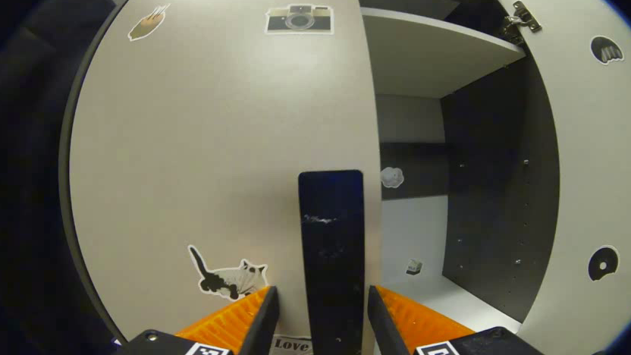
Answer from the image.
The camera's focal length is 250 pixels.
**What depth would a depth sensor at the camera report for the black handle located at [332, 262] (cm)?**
11.7 cm

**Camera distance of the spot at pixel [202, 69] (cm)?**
13.4 cm

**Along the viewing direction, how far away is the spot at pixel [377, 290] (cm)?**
12.3 cm

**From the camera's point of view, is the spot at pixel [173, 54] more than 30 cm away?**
no

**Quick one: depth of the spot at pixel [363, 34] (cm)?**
14.3 cm

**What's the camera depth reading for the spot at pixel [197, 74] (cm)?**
13.4 cm

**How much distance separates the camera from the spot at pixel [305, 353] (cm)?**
14.0 cm

